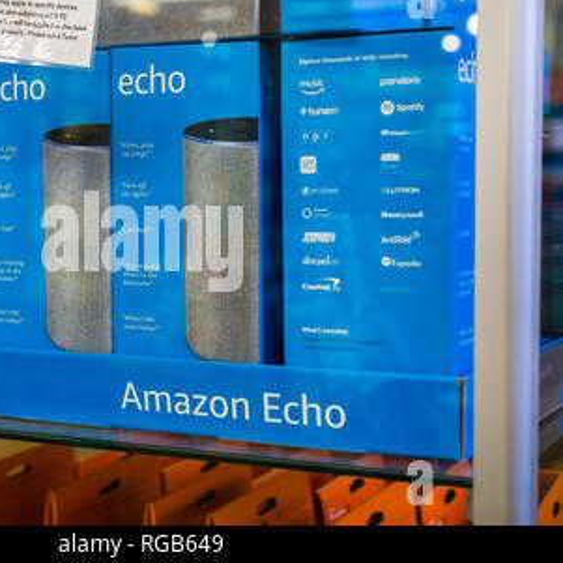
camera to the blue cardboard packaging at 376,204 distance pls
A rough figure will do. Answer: 78 centimetres.
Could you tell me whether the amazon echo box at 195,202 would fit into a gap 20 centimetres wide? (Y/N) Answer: Y.
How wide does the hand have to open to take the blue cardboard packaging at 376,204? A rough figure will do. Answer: 9 centimetres.
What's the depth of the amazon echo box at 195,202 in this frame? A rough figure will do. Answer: 82 centimetres.
